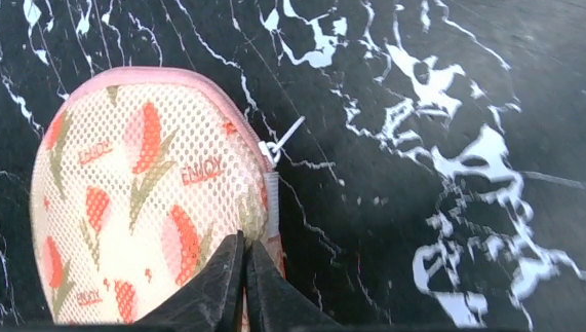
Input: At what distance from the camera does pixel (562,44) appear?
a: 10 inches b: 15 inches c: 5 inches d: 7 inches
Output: d
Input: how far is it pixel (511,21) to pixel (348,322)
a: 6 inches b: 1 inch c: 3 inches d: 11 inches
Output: a
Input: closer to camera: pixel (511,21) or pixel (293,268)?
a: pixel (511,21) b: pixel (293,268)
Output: a
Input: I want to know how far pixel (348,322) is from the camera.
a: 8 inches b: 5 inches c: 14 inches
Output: a
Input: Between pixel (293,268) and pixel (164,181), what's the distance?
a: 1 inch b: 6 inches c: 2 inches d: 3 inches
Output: d
